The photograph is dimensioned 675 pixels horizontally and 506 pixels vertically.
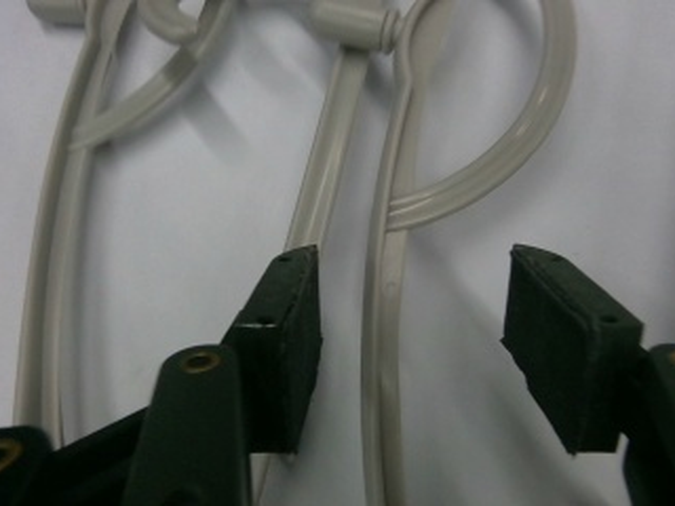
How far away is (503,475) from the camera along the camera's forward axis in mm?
112

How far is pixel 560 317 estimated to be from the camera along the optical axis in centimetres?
7.5

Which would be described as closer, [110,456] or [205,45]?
[110,456]

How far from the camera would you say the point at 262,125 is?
0.157m

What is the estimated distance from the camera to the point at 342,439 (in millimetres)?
121

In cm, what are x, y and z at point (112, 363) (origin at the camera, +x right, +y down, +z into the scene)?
(-6.5, 3.2, 13.9)

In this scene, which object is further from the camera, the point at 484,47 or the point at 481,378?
the point at 484,47

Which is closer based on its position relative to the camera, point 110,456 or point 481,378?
point 110,456

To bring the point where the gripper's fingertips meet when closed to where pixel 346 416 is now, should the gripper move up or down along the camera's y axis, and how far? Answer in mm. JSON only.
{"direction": "down", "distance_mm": 37}

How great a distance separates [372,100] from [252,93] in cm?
4.2

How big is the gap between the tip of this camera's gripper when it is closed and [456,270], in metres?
0.025

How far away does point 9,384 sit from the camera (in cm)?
14.2

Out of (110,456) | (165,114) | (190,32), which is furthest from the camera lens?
(165,114)

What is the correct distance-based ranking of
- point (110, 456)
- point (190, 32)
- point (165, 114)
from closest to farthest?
point (110, 456), point (190, 32), point (165, 114)

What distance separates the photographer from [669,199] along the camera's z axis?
0.413ft

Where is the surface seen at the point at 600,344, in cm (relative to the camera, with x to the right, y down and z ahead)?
(4.0, 1.4, 6.6)

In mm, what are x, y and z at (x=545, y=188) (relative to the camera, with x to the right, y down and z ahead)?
(63, -19, 133)

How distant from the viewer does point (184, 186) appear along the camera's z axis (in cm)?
15.4

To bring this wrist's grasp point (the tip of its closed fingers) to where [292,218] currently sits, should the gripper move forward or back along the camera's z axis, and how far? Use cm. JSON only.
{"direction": "forward", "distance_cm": 3.3}

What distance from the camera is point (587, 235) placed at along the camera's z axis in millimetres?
127

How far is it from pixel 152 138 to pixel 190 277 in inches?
2.11

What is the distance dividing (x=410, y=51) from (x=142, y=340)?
4.56 inches

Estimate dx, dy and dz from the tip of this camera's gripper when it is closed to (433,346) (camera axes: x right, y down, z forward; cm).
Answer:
(0.9, 1.9, 1.4)

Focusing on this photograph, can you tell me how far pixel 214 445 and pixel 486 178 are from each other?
0.316ft

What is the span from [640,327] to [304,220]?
89 mm

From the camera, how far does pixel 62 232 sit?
0.151m

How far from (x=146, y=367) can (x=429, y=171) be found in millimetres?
102
